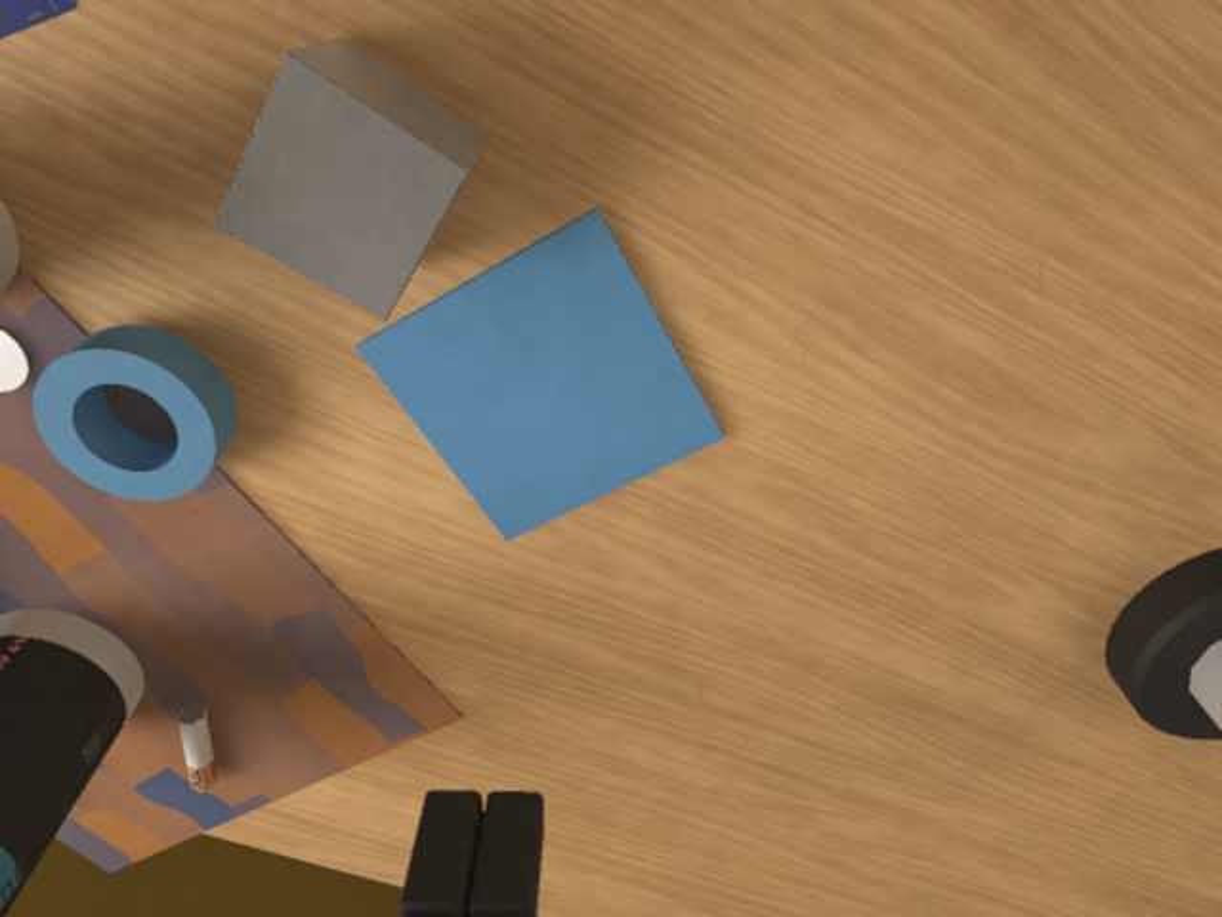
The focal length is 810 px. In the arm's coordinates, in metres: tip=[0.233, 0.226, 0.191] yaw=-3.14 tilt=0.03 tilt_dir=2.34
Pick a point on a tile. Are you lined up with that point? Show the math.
Tile: pixel (545, 379)
Going straight down, the gripper lands at: (545, 360)
Gap right in the image ~ 0.000 m
Gap up in the image ~ -0.007 m
Image right, in the arm's axes = (cos(yaw), sin(yaw)) = (cos(-3.14), sin(-3.14)) = (-1.000, -0.002)
Image up, in the arm's axes = (-sin(yaw), cos(yaw)) = (0.002, -1.000)
Move = gap right * image right + gap up * image up = 0.000 * (-1.000, -0.002) + (-0.007) * (0.002, -1.000) = (0.000, 0.007) m
Goal = tip + move = (0.233, 0.226) + (0.000, 0.007) = (0.233, 0.233) m
Length of the move = sqrt(0.000**2 + 0.007**2) = 0.007 m
Lined up (within 0.02 m)? 0.007 < 0.02, so yes
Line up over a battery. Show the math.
Battery: pixel (197, 747)
Going straight down, the gripper lands at: (545, 360)
Gap right in the image ~ -0.151 m
Gap up in the image ~ -0.179 m
Image right, in the arm's axes = (cos(yaw), sin(yaw)) = (cos(-3.14), sin(-3.14)) = (-1.000, -0.002)
Image up, in the arm's axes = (-sin(yaw), cos(yaw)) = (0.002, -1.000)
Move = gap right * image right + gap up * image up = -0.151 * (-1.000, -0.002) + (-0.179) * (0.002, -1.000) = (0.151, 0.179) m
Goal = tip + move = (0.233, 0.226) + (0.151, 0.179) = (0.384, 0.405) m
Length of the move = sqrt(0.151**2 + 0.179**2) = 0.234 m
Lined up before moving (within 0.02 m)? 0.234 >= 0.02, so no
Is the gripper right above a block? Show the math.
Block: pixel (350, 174)
Going straight down, the gripper lands at: (545, 360)
Gap right in the image ~ -0.043 m
Gap up in the image ~ 0.066 m
Image right, in the arm's axes = (cos(yaw), sin(yaw)) = (cos(-3.14), sin(-3.14)) = (-1.000, -0.002)
Image up, in the arm's axes = (-sin(yaw), cos(yaw)) = (0.002, -1.000)
Move = gap right * image right + gap up * image up = -0.043 * (-1.000, -0.002) + 0.066 * (0.002, -1.000) = (0.043, -0.066) m
Goal = tip + move = (0.233, 0.226) + (0.043, -0.066) = (0.276, 0.160) m
Length of the move = sqrt(0.043**2 + (-0.066)**2) = 0.079 m
Lined up (within 0.02 m)? 0.079 >= 0.02, so no
